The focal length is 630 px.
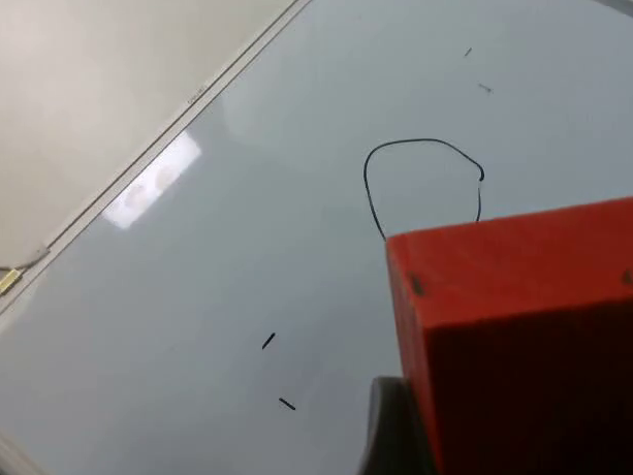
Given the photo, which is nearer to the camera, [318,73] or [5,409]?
[5,409]

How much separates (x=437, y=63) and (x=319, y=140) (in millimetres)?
125

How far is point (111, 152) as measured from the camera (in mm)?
518

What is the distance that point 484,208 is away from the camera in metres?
0.47

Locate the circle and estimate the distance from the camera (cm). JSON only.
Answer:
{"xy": [420, 187], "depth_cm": 48.3}

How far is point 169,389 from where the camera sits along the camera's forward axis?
421 millimetres

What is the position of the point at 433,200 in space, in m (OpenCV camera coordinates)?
(0.088, -0.028, 0.477)

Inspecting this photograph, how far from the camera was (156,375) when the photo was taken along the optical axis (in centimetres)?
42.6

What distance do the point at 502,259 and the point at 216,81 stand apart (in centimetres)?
48.3

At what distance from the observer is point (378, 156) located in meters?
0.50

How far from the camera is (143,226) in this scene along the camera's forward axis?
48.1 cm

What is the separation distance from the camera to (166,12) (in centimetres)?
58.8

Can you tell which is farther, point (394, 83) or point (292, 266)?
point (394, 83)

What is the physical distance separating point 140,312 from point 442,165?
252mm

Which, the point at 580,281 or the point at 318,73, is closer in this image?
the point at 580,281

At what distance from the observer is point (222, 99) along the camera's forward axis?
534 mm

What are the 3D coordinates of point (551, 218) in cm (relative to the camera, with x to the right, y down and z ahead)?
(4.0, -0.3, 10.8)

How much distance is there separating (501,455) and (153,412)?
1.187 ft
